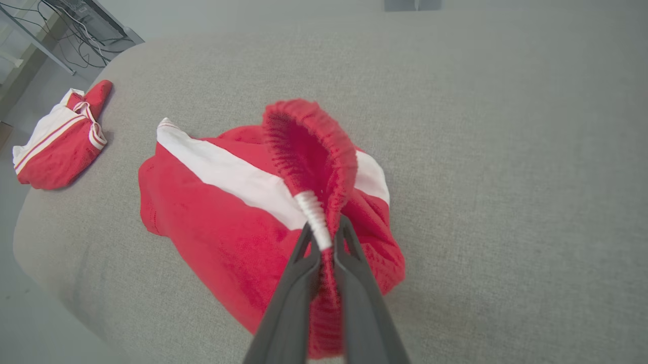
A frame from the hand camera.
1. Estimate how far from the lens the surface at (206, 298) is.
22.9 cm
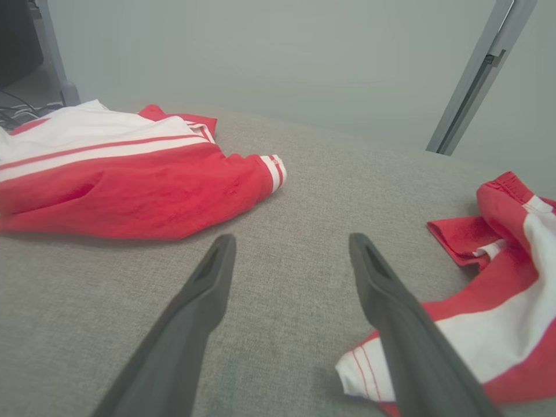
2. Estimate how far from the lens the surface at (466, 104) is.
62.2 cm
